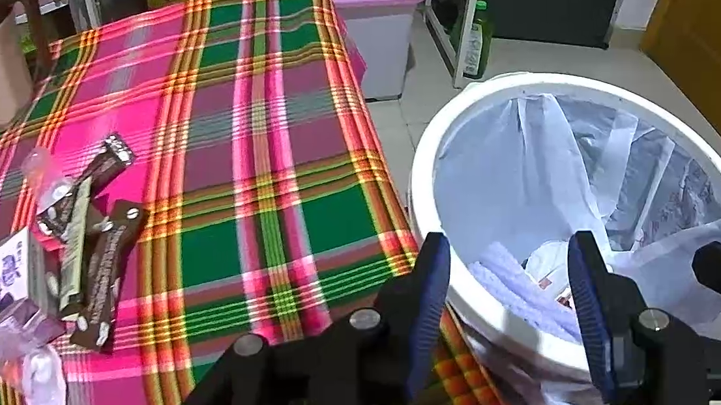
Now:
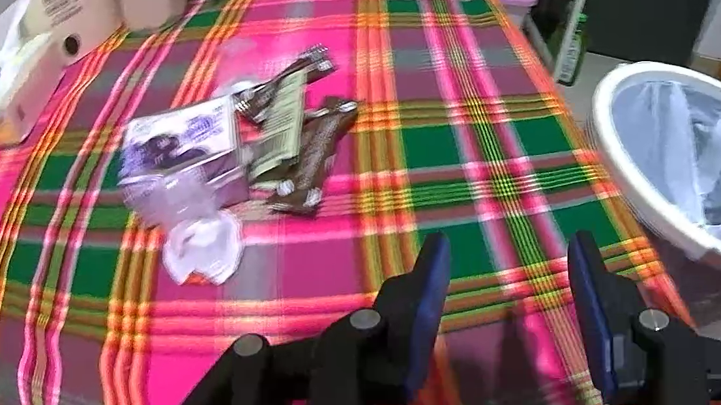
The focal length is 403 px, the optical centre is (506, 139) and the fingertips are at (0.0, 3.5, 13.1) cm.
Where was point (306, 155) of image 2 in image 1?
[94, 284]
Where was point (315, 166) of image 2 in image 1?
[103, 295]
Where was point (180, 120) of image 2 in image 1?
out of view
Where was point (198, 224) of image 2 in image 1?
[37, 359]
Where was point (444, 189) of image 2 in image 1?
[220, 311]
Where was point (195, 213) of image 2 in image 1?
[30, 351]
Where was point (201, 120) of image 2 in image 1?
[10, 259]
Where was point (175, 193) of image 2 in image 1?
[10, 338]
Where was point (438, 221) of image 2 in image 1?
[213, 354]
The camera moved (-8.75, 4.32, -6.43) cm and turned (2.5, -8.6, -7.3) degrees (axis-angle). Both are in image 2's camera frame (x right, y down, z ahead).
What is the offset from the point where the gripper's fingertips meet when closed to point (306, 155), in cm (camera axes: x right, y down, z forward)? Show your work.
In image 1: (94, 284)
Lens distortion: too large to triangulate
Depth by eye ≈ 20.0 cm
Right of the camera ≈ -10.9 cm
Down from the camera ≈ 0.9 cm
From the fingertips = (right, down, depth) - fingertips = (-10.9, 0.9, 20.0) - (0.0, 3.5, 13.1) = (-10.9, -2.6, 6.9) cm
Between the fingers? no
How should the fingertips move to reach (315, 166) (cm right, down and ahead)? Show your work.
In image 1: (103, 295)
Lens distortion: too large to triangulate
Depth by eye ≈ 19.9 cm
Right of the camera ≈ -10.3 cm
Down from the camera ≈ 1.5 cm
From the fingertips = (right, down, depth) - fingertips = (-10.3, 1.5, 19.9) - (0.0, 3.5, 13.1) = (-10.3, -2.0, 6.8) cm
Between the fingers? no
